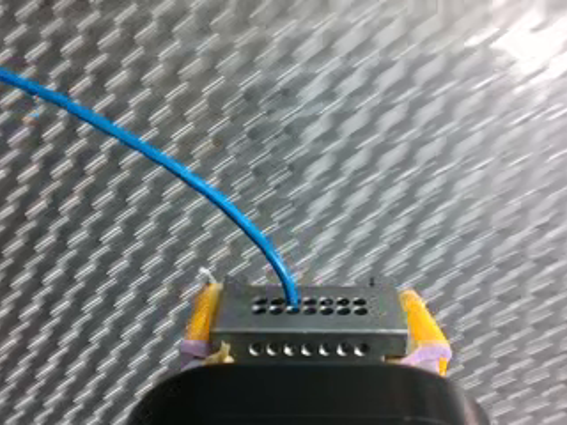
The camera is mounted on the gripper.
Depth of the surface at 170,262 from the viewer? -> 31.3 centimeters.
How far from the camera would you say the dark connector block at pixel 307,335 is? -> 11.3 centimeters.
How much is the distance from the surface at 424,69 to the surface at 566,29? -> 7.0 centimeters.
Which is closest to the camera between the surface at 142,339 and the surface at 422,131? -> The surface at 422,131.
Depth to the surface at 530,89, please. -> 27.1 centimeters.
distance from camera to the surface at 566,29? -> 26.2 centimeters.
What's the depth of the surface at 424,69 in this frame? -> 27.3 centimeters.
